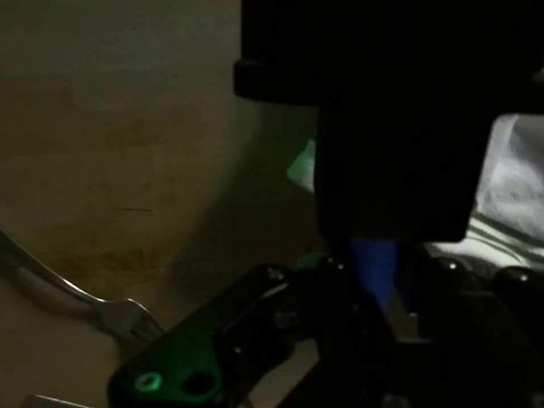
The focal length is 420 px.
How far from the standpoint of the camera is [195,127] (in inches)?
10.62

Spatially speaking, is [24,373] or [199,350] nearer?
[199,350]

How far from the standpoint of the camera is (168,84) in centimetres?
26.2

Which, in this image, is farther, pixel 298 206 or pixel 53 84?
pixel 298 206

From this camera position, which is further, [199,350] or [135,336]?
[135,336]

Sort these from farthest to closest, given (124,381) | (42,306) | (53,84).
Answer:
(42,306), (53,84), (124,381)

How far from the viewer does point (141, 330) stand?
294 millimetres

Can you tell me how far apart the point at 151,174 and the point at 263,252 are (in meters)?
0.09

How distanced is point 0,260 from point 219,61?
7.34 inches

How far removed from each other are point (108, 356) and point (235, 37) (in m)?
0.23

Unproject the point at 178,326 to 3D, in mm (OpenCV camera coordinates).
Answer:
(-22, 29, 100)

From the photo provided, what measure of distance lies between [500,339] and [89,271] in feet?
0.85

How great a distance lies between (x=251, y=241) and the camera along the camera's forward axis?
0.29 metres

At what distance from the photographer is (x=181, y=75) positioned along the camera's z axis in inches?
10.31

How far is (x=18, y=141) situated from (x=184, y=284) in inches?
5.32

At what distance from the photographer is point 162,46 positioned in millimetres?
257

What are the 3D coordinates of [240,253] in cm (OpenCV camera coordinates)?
(-2.2, 3.5, 29.4)

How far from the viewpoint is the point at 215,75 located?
0.869 ft

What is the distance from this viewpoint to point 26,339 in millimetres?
283

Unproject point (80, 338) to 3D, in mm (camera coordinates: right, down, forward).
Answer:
(-130, 92, 289)

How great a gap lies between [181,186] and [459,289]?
0.667 ft

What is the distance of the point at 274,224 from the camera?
29.3 centimetres

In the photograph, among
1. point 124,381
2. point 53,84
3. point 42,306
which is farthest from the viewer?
point 42,306
